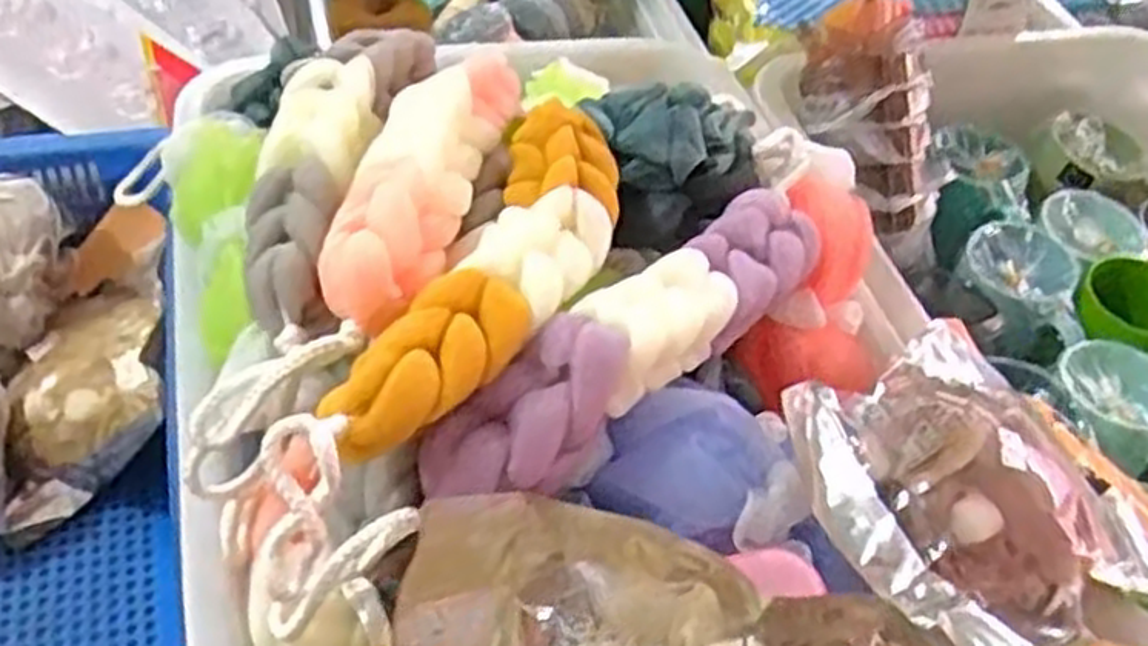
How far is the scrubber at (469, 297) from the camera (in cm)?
51.4
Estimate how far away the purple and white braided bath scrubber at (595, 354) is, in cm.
52.2
